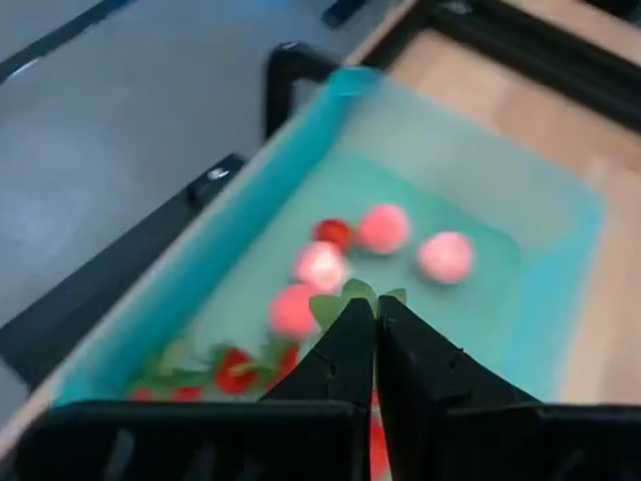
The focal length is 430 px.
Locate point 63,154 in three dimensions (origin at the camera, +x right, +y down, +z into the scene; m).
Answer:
(-0.759, -0.254, 1.296)

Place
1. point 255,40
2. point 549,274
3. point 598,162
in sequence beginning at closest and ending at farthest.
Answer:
point 549,274 → point 598,162 → point 255,40

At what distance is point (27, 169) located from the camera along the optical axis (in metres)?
1.257

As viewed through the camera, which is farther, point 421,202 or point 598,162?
point 598,162

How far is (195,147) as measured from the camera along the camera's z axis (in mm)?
1359

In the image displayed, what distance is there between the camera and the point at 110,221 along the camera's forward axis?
1206 mm

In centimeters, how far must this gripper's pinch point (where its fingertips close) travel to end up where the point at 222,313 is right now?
16.5

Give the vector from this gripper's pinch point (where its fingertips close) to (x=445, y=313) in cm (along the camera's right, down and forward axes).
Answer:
(6.7, 2.7, 16.8)

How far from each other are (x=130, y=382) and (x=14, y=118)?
1469 millimetres

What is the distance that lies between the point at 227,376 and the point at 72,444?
19.7cm

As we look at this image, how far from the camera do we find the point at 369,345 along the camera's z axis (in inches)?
3.07

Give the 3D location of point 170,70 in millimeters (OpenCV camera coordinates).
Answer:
(-518, -588, 1511)

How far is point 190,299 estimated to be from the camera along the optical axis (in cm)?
24.0

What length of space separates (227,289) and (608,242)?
0.284 m

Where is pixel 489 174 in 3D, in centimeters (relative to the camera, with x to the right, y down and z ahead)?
(11.6, -4.5, 29.4)

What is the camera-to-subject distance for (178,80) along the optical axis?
1.490m

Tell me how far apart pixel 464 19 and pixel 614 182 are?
0.207 metres

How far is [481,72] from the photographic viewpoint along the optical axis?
399 millimetres

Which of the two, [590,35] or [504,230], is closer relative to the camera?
[504,230]

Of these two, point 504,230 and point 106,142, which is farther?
point 106,142

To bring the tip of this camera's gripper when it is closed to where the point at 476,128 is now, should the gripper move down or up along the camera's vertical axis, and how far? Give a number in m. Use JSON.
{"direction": "up", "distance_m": 0.093}

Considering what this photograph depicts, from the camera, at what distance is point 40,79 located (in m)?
1.423

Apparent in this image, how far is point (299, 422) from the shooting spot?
3.5 centimetres

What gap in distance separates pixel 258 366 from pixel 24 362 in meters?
0.453

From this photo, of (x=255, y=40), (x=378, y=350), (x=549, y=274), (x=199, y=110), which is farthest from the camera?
(x=255, y=40)

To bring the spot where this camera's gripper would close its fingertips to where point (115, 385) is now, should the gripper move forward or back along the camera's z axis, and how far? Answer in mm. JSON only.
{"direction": "forward", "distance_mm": 95}

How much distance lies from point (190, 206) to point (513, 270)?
0.530 meters
